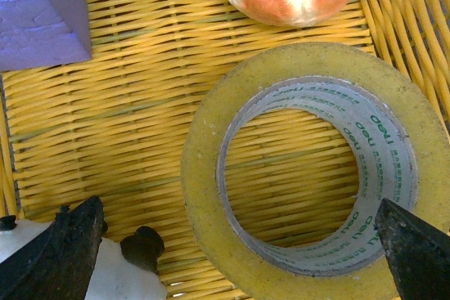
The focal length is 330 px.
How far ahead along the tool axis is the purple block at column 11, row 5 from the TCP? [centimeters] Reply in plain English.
The purple block at column 11, row 5: 6.1 cm.
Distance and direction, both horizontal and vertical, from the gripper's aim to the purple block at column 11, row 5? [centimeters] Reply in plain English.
Move 8.8 cm to the left and 5.2 cm up to align with the purple block at column 11, row 5.
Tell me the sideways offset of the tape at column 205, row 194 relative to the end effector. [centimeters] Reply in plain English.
Looks like 1.1 cm to the left.
